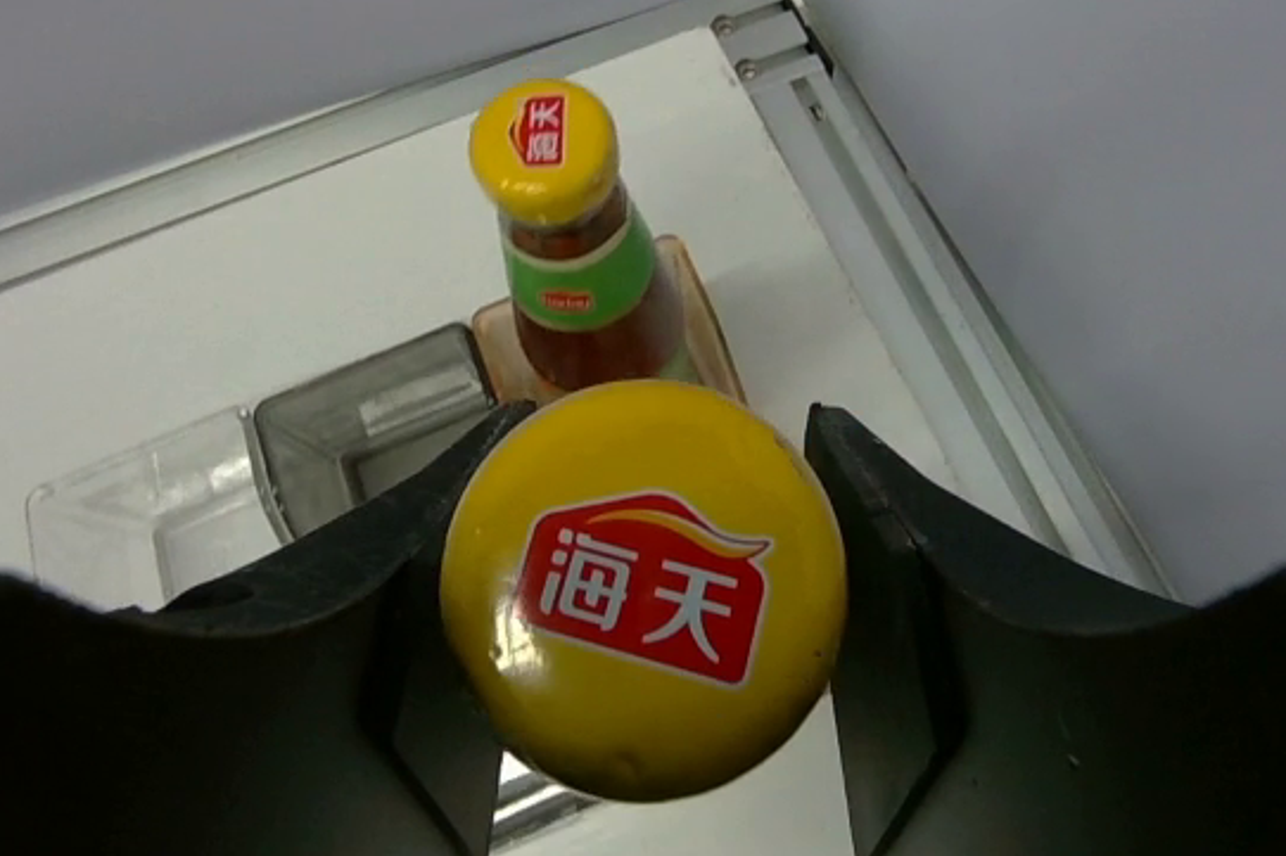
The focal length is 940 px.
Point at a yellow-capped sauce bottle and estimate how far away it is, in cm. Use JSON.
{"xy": [596, 302], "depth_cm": 24.3}
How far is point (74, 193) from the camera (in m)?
0.447
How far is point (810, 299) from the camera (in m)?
0.395
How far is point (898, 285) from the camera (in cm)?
41.3
